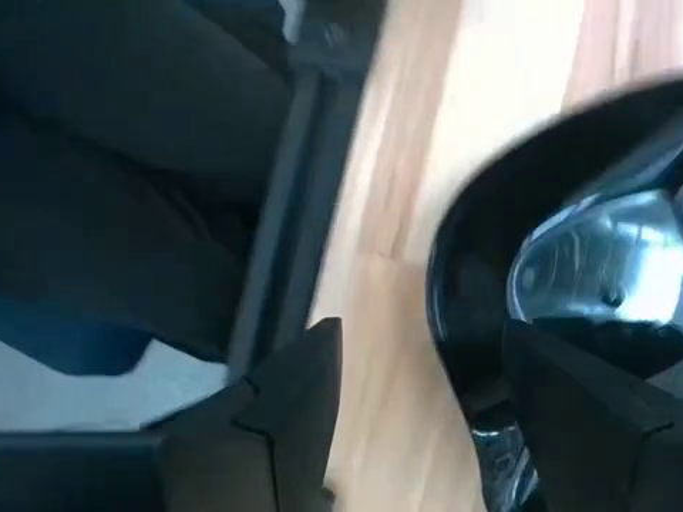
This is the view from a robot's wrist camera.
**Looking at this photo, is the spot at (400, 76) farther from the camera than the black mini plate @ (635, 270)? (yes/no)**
Yes.

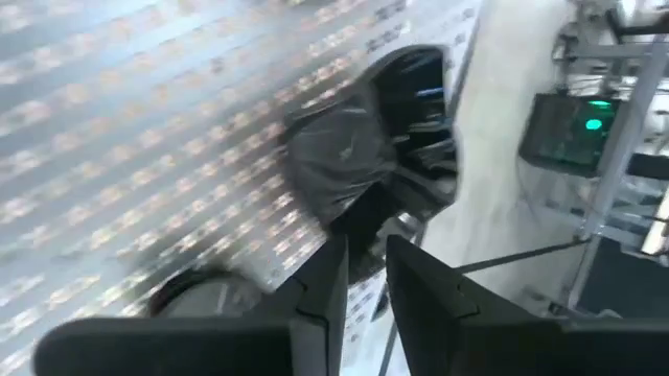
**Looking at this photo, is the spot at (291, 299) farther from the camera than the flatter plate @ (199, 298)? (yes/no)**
No.

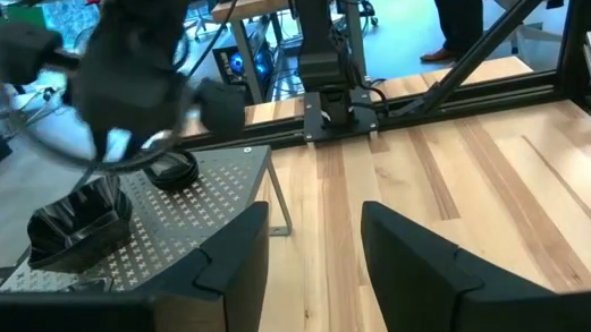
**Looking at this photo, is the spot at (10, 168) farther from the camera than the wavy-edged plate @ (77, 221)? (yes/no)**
Yes.

